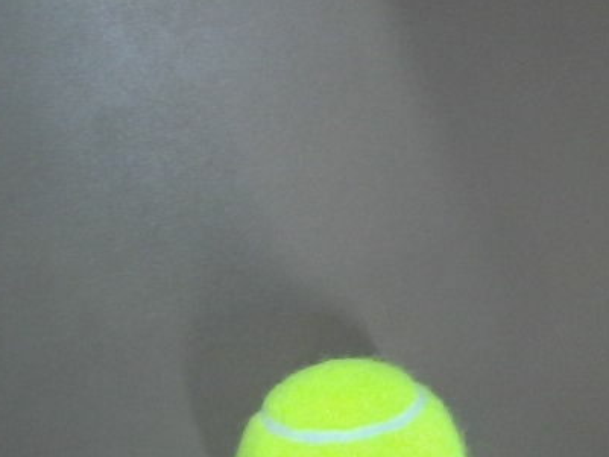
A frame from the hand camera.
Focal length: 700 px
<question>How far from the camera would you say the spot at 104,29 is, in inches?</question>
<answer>approx. 10.6 inches</answer>
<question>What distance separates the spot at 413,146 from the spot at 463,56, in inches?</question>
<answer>approx. 1.7 inches</answer>
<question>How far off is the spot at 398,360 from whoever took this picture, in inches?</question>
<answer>approx. 10.4 inches</answer>
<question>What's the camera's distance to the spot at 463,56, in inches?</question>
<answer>approx. 11.6 inches</answer>
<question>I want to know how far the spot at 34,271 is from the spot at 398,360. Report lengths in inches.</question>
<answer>approx. 5.4 inches</answer>
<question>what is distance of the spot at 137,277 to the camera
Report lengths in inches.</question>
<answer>approx. 10.0 inches</answer>
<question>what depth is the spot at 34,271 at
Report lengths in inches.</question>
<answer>approx. 9.7 inches</answer>
